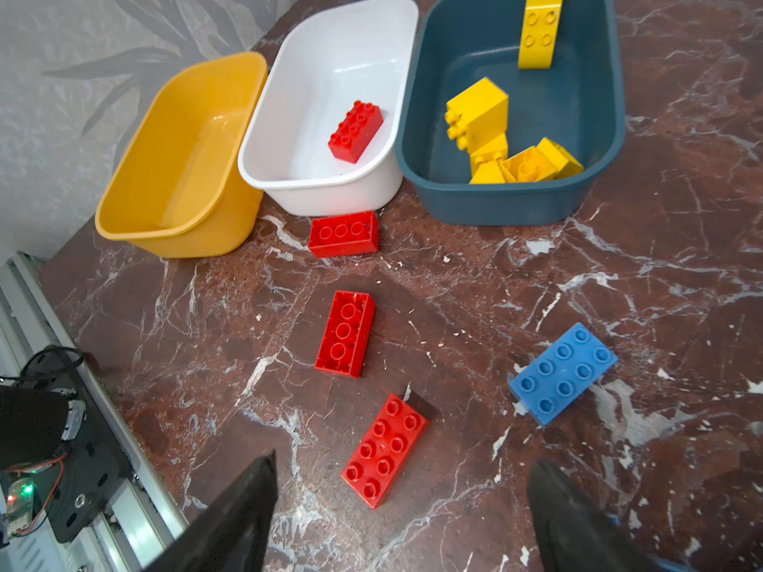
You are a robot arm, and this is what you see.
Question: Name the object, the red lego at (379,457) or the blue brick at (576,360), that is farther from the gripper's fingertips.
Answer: The blue brick.

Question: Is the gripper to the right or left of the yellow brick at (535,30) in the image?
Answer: Left.

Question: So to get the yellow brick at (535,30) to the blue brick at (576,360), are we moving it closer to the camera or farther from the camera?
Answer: Closer.

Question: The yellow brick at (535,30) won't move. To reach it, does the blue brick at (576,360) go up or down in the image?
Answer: Up.

